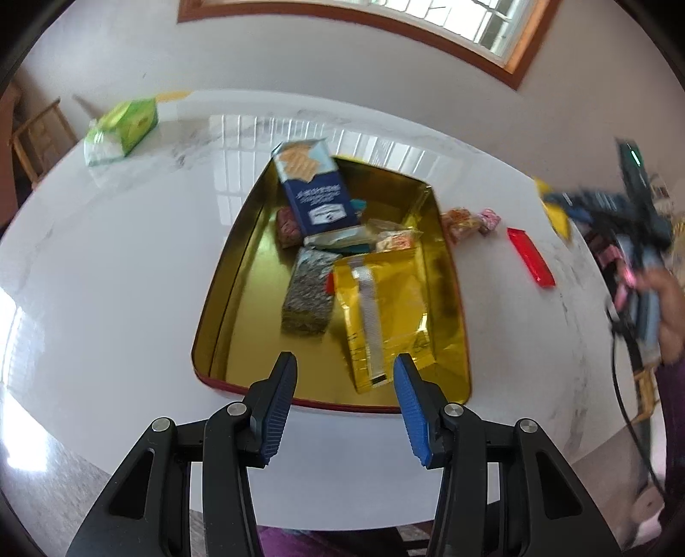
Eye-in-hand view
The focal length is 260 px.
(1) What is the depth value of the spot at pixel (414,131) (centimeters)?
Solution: 48.0 cm
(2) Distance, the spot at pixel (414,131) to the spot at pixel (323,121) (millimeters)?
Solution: 207 mm
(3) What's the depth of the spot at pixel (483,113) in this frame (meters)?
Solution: 0.898 m
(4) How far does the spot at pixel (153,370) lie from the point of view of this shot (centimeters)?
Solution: 15.2 cm
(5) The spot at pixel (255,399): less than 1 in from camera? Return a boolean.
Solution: false
